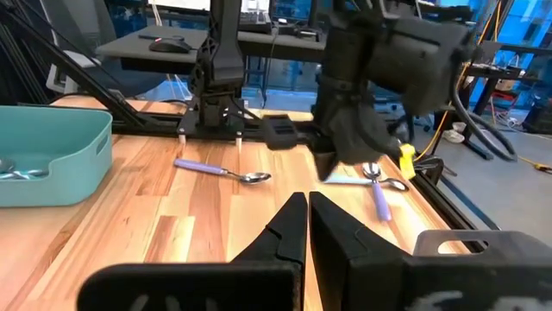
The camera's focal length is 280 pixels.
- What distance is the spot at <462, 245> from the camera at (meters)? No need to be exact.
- 0.38 meters.
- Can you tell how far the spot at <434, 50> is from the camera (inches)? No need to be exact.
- The spot at <434, 50> sits about 9 inches away.
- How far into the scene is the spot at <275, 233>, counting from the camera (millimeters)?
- The depth is 70 millimeters.
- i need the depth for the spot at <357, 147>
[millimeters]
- 291 millimeters or so.
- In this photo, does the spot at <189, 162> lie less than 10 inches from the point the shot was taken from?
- No
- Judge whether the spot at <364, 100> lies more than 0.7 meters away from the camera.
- No
